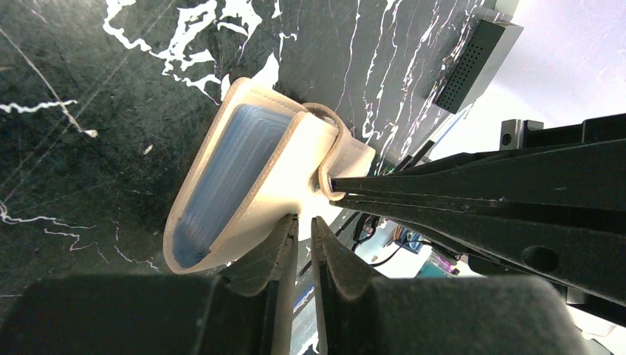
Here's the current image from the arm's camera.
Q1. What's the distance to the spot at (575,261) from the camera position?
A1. ~9.5 cm.

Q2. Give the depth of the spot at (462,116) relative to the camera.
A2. ~63.1 cm.

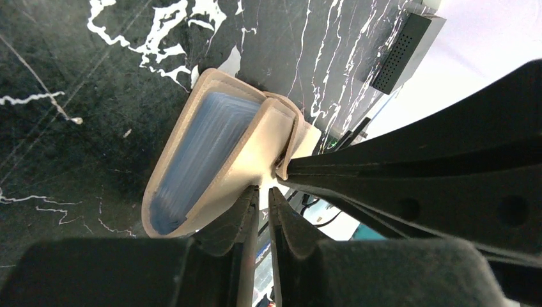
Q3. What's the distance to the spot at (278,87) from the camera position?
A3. ~16.3 cm.

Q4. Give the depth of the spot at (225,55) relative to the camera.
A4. ~11.1 cm.

